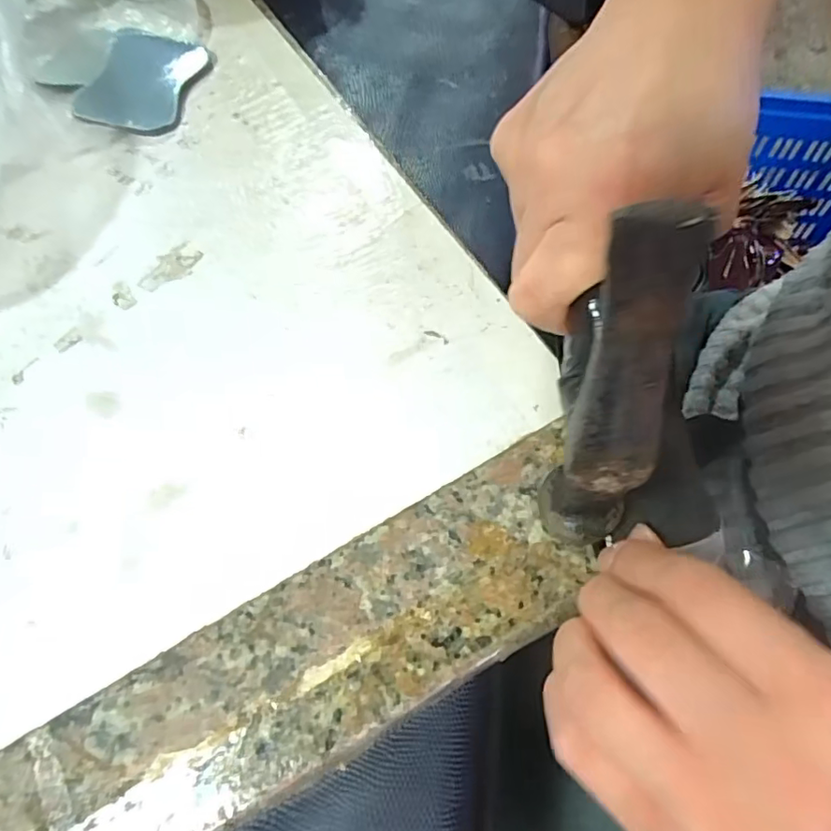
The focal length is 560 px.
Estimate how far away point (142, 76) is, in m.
0.320
